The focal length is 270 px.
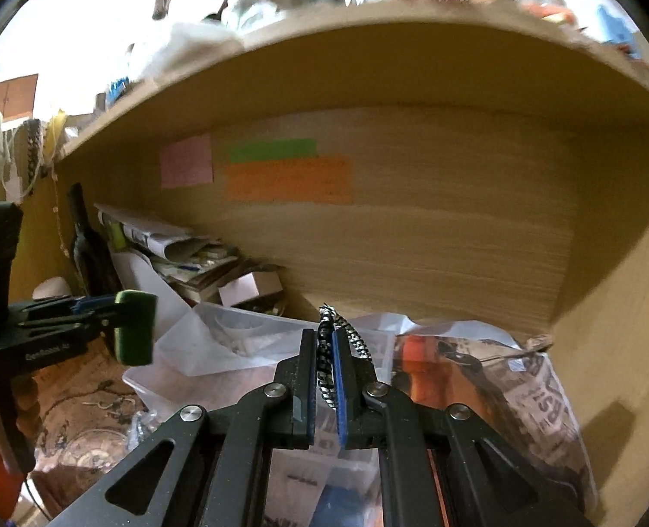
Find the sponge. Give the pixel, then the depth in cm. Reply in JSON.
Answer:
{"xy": [135, 326], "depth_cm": 16.5}

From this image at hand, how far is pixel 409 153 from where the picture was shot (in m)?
0.29

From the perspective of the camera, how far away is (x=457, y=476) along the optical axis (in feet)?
0.14

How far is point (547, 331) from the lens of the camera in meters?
0.28

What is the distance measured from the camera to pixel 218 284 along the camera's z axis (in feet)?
1.27

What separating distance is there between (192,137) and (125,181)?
0.20m

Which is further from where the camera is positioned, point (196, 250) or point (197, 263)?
point (196, 250)

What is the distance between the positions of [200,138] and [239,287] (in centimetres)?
26.5

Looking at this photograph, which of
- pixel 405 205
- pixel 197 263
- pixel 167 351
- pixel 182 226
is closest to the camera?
pixel 167 351

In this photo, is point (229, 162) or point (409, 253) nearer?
point (409, 253)

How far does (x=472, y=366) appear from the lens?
32.4 centimetres

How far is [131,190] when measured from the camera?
1.480 ft

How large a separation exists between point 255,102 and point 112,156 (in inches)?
15.13

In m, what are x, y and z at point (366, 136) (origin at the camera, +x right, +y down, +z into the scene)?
(0.052, -0.159, 0.303)

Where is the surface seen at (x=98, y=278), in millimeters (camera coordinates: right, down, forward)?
(-337, 19, 292)

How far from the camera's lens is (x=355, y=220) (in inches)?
13.79

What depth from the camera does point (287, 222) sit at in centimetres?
38.7

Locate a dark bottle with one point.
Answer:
[85,246]

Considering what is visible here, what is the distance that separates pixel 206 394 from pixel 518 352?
0.44m
